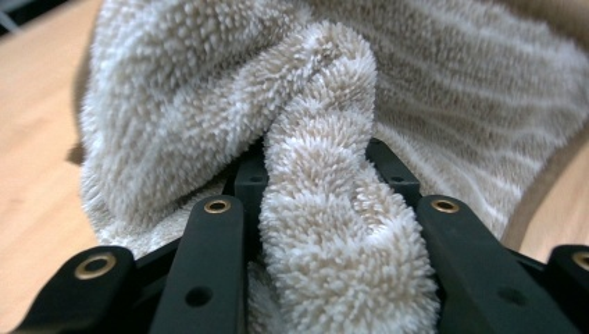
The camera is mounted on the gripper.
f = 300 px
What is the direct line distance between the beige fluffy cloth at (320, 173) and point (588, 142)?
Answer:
approx. 18.2 cm
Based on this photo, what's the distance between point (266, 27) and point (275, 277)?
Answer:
approx. 6.1 cm
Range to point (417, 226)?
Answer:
approx. 7.0 cm
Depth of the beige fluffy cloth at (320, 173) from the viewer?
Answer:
approx. 7.4 cm
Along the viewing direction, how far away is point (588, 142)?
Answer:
approx. 16.5 cm
